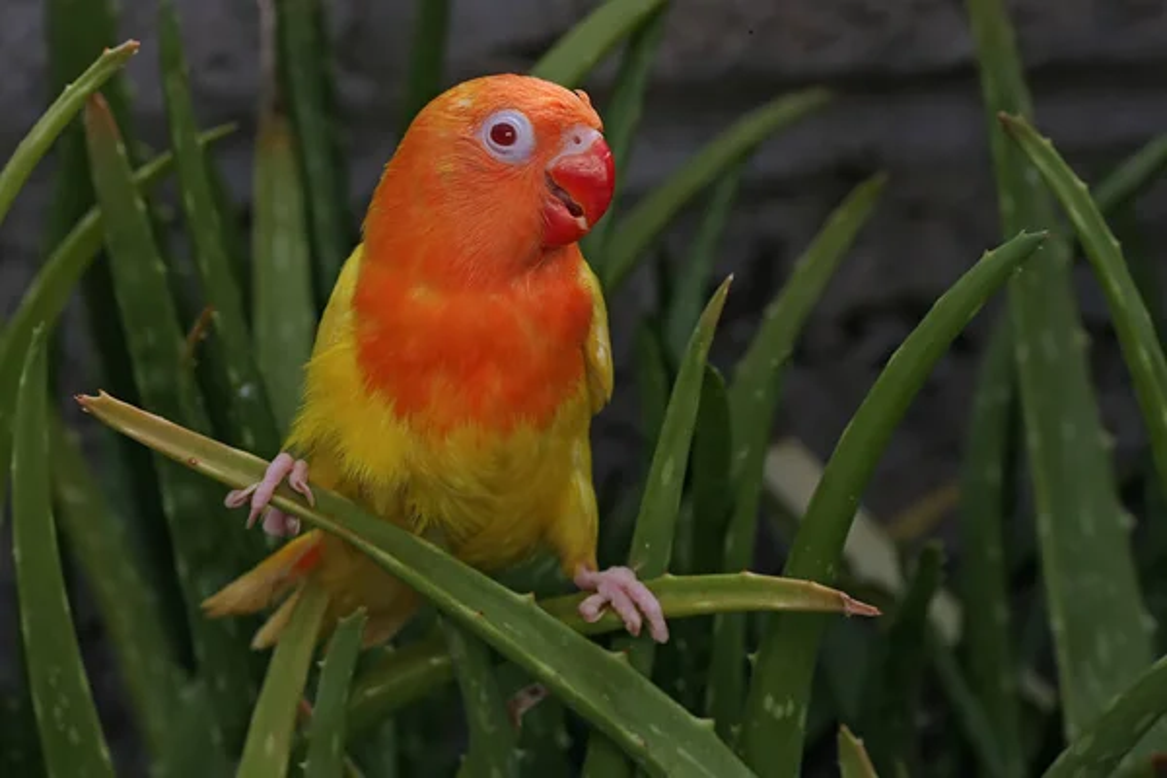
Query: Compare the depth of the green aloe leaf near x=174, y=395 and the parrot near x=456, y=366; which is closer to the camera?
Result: parrot
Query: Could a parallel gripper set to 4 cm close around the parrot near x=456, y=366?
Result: No.
